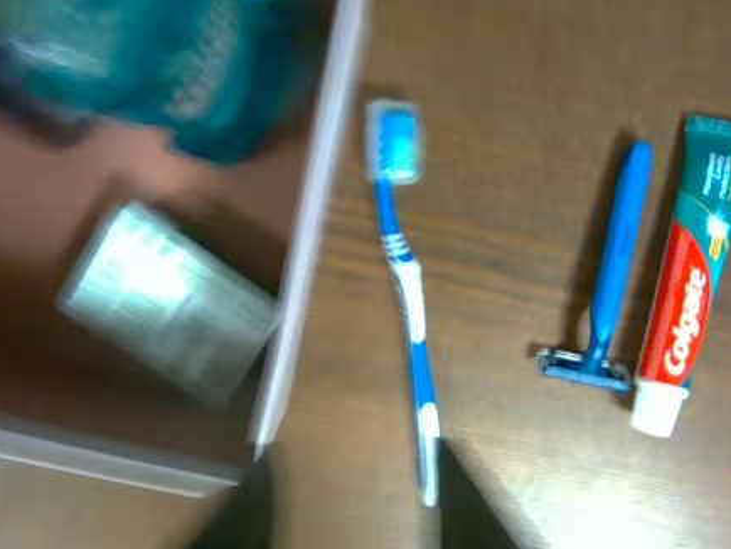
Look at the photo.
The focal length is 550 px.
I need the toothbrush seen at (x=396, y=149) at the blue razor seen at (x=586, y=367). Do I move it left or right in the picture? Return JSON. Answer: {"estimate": "right"}
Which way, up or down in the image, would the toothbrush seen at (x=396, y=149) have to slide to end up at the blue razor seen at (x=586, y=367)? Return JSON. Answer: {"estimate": "down"}
